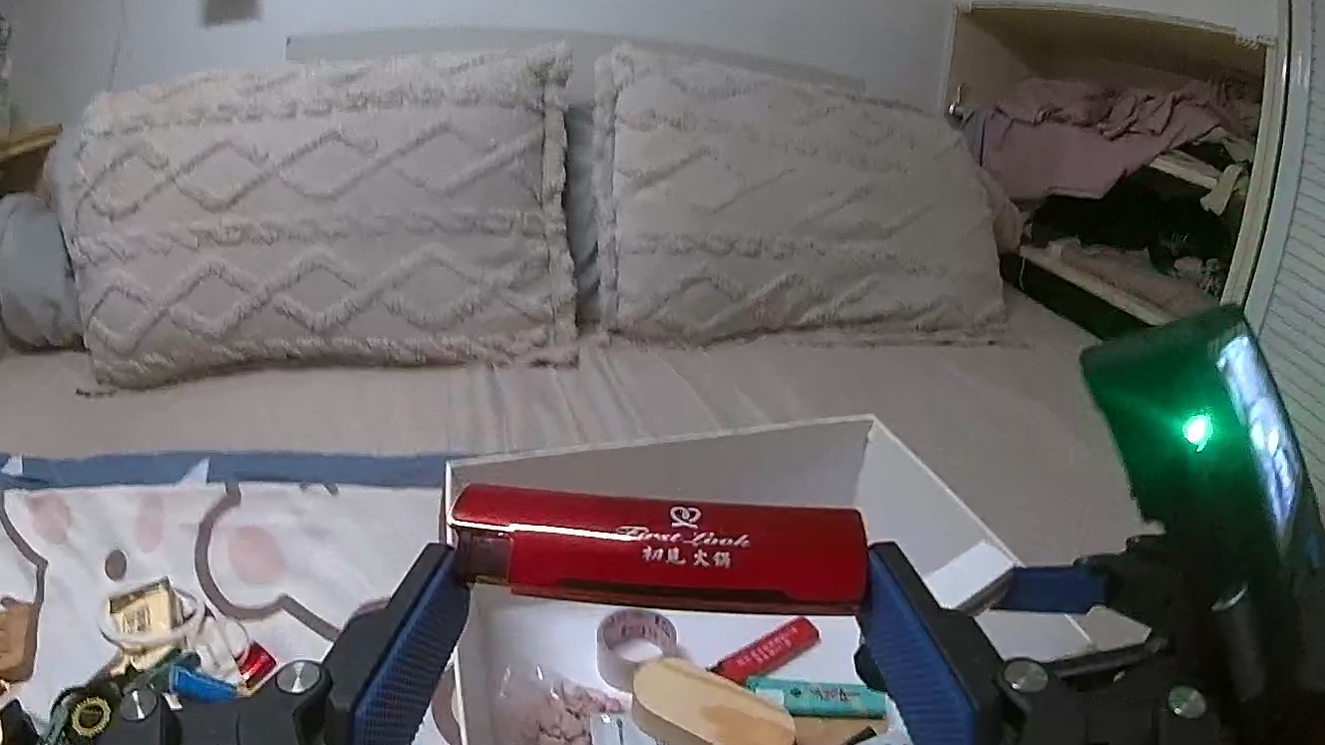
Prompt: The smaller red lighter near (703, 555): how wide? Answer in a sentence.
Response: I'd put it at 1.9cm.

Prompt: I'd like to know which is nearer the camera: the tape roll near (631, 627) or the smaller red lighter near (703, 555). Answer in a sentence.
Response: That would be the smaller red lighter.

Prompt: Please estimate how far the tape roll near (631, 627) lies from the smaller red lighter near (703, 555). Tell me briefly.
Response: roughly 24.4cm

